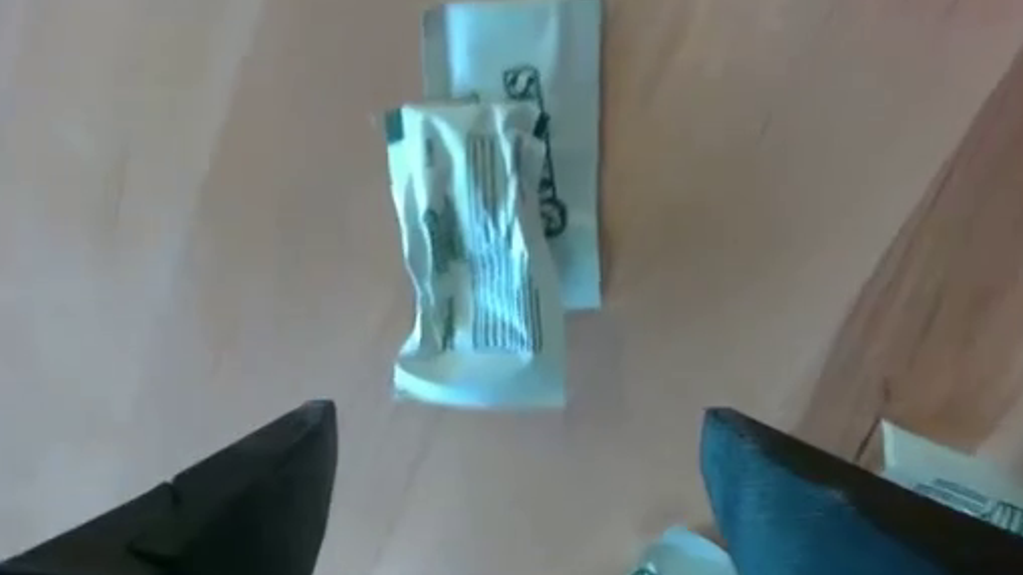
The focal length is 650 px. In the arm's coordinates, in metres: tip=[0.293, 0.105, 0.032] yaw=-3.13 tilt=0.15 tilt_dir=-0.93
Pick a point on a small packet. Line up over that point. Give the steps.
Small packet: at (481, 354)
Where the gripper would land: (531, 389)
Offset right in the picture: about -0.011 m
Offset up in the picture: about 0.007 m
Picture right, in the arm's axes = (cos(yaw), sin(yaw)) = (cos(-3.13), sin(-3.13)) = (-1.000, -0.012)
Picture up, in the arm's axes = (-sin(yaw), cos(yaw)) = (0.012, -1.000)
Move = offset right * picture right + offset up * picture up = -0.011 * (-1.000, -0.012) + 0.007 * (0.012, -1.000) = (0.011, -0.007) m
New position = tip + move = (0.293, 0.105) + (0.011, -0.007) = (0.304, 0.098) m
Length of the move = sqrt(0.011^2 + (-0.007)^2) = 0.013 m
Lined up already (within 0.02 m)? 0.013 < 0.02, so yes
